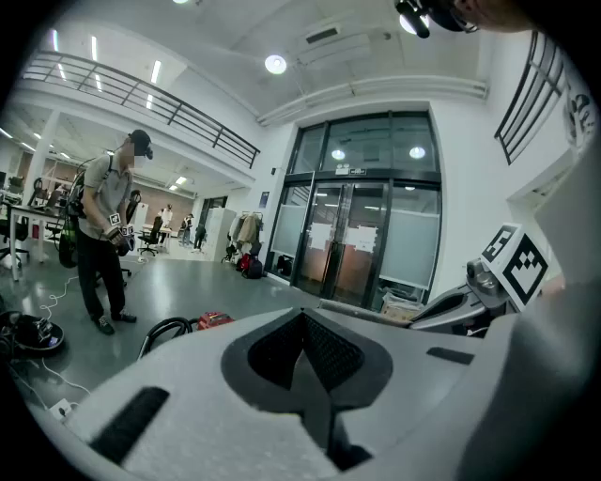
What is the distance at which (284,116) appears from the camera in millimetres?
3525

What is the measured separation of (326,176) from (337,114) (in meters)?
1.989

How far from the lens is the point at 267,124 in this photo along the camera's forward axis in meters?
4.065

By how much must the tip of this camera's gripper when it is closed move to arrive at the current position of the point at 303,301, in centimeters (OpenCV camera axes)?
(6.7, 109.3, 237.3)

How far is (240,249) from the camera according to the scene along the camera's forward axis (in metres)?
3.705

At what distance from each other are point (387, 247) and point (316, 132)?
3.731m

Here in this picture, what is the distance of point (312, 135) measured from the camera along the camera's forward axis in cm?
370.5

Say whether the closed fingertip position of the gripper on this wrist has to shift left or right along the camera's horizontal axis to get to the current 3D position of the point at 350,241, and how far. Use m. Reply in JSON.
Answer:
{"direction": "right", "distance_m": 0.984}

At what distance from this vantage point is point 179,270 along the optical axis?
2279 mm

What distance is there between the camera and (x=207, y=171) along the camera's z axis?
3435mm

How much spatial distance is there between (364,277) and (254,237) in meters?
2.538

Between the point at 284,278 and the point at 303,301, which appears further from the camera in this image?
the point at 284,278

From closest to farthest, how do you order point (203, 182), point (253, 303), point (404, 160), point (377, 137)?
point (253, 303) < point (404, 160) < point (377, 137) < point (203, 182)

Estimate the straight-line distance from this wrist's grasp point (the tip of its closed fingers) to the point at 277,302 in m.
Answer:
2.325

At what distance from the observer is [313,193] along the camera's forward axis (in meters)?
3.233

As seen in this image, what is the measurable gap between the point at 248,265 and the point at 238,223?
45.40 inches

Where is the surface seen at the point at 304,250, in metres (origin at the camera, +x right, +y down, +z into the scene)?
(0.113, 0.254, 3.185)

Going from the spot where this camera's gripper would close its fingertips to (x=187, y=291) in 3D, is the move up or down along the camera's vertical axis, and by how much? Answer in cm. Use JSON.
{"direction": "down", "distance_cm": 70.4}

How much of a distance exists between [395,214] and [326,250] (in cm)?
151.2

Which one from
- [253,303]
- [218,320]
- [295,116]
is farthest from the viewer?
[295,116]

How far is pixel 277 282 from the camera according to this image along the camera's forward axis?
3284 mm

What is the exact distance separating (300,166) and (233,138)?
2209 millimetres

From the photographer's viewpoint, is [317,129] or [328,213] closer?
[328,213]

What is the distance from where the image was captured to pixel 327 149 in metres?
3.349

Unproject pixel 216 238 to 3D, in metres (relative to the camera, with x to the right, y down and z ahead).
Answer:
(-2.568, -0.032, 3.995)

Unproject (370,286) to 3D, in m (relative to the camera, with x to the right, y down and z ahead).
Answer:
(1.286, 0.854, 2.344)
